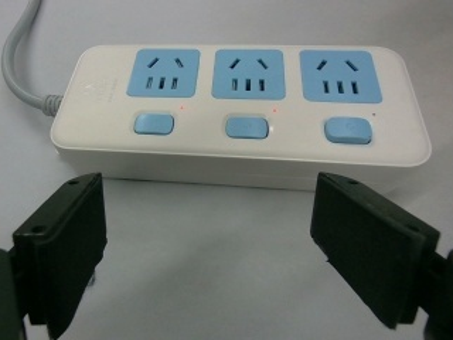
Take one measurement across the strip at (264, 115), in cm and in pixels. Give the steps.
True span ≈ 22.8 cm
Endpoints: (4, 79), (429, 138)
Span in pixels = √((429 - 4)² + (138 - 79)²) = 429 px
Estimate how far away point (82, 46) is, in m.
0.219
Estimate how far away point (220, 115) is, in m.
0.139
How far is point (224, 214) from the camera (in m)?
0.145
